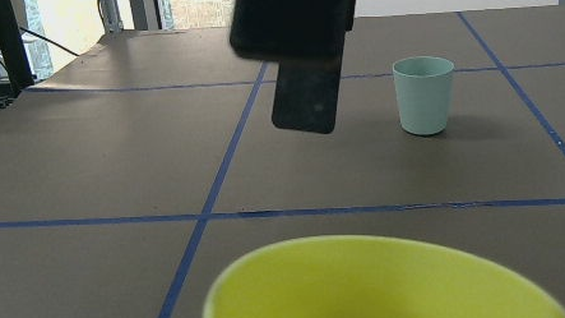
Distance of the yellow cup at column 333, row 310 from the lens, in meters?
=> 0.157 meters
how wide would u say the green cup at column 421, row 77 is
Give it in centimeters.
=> 6.6 centimeters
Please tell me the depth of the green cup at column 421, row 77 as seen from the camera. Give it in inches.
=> 28.3 inches
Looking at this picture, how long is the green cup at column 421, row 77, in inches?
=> 4.1 inches
